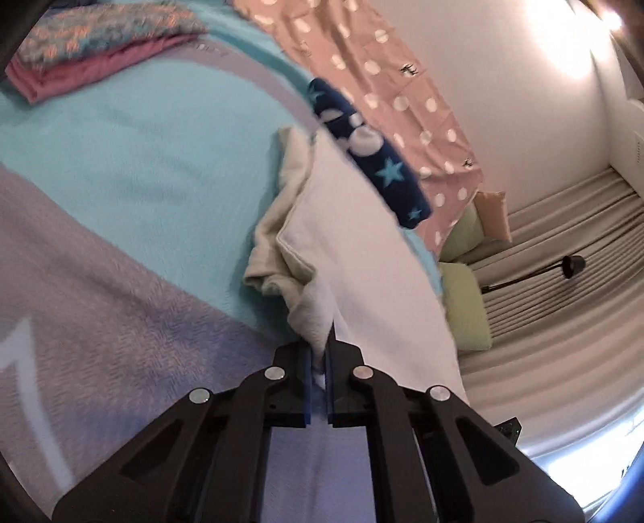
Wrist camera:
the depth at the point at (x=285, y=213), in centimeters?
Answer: Its depth is about 15.8cm.
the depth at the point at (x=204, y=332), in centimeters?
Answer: Its depth is about 9.8cm.
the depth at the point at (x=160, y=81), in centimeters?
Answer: Its depth is about 14.0cm.
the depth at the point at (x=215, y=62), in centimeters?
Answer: Its depth is about 21.6cm.
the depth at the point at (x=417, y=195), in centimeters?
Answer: Its depth is about 45.5cm.
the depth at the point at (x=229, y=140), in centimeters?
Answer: Its depth is about 16.1cm.
